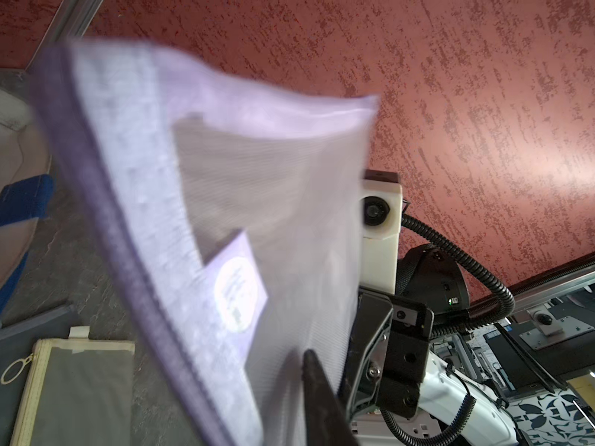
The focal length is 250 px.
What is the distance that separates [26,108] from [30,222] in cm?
10.1

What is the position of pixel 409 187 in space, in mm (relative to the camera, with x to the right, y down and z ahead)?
(240, -72, 558)

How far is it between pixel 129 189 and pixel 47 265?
454 millimetres

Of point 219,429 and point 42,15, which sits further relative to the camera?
point 42,15

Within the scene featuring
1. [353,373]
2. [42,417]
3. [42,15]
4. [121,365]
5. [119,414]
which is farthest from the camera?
[42,15]

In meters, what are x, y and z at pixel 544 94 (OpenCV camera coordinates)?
(0.438, -0.214, 0.469)

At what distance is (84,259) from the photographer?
0.386m

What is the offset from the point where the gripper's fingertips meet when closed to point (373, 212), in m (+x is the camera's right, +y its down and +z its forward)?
(0.055, -0.056, 0.072)

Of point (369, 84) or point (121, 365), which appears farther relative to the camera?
point (369, 84)

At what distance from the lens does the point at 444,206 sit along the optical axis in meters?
0.571

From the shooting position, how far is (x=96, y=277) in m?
0.389

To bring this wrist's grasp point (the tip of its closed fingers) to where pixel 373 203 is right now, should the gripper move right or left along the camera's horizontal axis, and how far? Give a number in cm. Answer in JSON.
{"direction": "right", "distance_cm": 5.4}

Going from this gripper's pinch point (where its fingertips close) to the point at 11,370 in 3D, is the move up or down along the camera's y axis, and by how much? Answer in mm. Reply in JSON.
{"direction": "down", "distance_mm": 109}

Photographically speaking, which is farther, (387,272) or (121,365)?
(121,365)

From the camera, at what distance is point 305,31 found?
1.478ft

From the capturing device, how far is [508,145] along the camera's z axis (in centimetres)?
50.9

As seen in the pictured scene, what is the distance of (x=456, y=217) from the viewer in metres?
0.579

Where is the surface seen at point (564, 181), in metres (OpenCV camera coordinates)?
(0.531, -0.078, 0.531)

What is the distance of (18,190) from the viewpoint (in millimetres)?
176

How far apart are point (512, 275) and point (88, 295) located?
34.54 inches

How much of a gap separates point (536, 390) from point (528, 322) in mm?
206

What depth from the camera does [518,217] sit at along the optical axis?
570 mm

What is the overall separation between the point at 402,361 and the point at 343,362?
0.253 feet

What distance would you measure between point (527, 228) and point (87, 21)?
0.989 metres

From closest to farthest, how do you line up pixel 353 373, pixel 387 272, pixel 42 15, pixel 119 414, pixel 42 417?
pixel 353 373 → pixel 387 272 → pixel 42 417 → pixel 119 414 → pixel 42 15

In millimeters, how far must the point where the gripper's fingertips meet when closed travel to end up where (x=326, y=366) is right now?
25

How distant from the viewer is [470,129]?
501 millimetres
